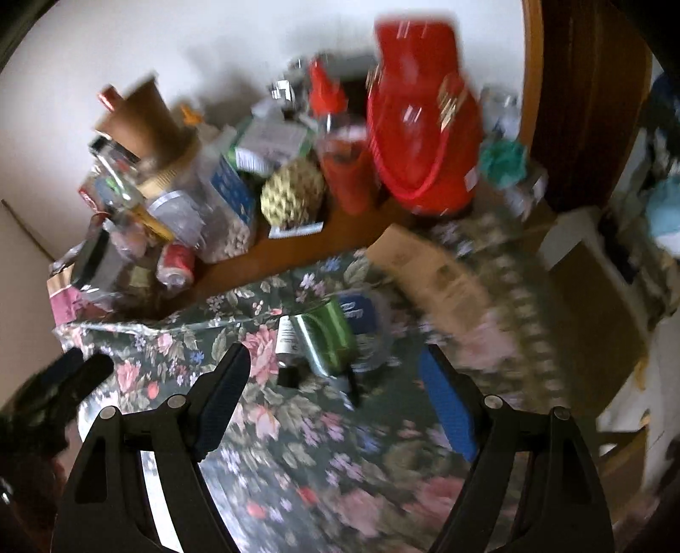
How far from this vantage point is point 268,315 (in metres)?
0.262

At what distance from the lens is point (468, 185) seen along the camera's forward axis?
210 mm

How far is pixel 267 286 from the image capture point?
27.2 cm

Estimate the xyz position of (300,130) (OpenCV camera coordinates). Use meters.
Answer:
(-0.046, -0.220, 0.338)

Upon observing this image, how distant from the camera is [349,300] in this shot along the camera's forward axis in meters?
0.233

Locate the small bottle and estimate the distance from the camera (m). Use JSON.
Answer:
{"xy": [287, 335], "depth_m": 0.225}

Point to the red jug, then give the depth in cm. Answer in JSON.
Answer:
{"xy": [419, 119], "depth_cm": 16.5}

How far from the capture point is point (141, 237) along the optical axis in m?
0.316

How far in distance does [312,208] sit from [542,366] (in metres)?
0.283

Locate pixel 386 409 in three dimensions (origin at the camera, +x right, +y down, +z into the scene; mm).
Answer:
(45, 105, 194)

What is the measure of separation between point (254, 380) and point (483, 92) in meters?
0.707

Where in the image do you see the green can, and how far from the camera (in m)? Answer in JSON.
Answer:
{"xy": [324, 335], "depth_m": 0.193}

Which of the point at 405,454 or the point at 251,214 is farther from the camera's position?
the point at 251,214

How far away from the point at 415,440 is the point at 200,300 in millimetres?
294

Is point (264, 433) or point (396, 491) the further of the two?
point (264, 433)

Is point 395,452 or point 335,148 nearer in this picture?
point 395,452

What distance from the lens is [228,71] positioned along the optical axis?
34.4cm

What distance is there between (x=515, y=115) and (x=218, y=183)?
61.1 centimetres

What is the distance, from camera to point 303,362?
8.71 inches

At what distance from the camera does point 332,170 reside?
0.247 m
